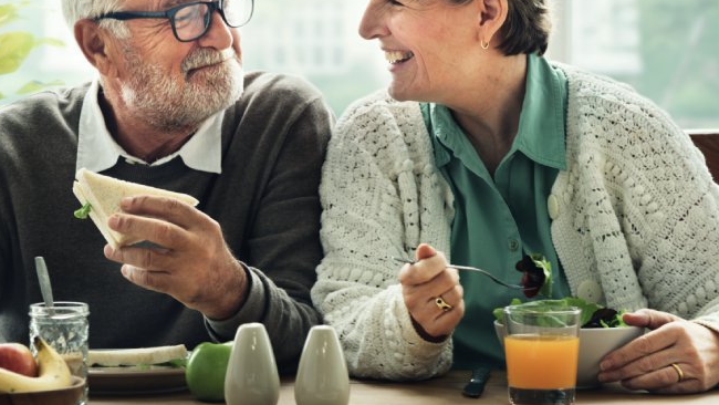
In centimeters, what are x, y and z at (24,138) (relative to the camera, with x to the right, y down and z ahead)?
(-59, -11, 217)

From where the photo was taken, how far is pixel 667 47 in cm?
331

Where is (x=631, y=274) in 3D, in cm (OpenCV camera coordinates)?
(43, 11, 201)

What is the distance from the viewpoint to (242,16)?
219 cm

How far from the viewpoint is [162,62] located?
83.9 inches

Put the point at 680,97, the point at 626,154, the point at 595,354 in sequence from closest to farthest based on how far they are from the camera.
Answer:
the point at 595,354
the point at 626,154
the point at 680,97

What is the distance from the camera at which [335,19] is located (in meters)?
3.17

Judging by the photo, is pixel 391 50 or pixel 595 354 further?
pixel 391 50

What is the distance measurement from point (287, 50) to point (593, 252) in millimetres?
1354

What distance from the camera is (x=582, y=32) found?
10.6 ft

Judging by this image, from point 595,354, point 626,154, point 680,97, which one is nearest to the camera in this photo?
point 595,354

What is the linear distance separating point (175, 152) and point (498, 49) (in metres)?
0.59

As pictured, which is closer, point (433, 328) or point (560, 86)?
point (433, 328)

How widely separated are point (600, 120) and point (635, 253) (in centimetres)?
23

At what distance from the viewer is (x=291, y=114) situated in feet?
7.14

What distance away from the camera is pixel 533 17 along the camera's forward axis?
6.97 feet

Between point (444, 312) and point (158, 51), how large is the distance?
0.74m

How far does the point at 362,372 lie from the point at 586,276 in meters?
0.44

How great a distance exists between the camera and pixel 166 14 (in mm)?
2120

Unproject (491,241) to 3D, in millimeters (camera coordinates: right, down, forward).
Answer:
(215, 64, 2053)

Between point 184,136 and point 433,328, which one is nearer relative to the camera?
point 433,328

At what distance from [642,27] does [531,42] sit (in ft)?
4.05

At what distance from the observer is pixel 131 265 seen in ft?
5.66
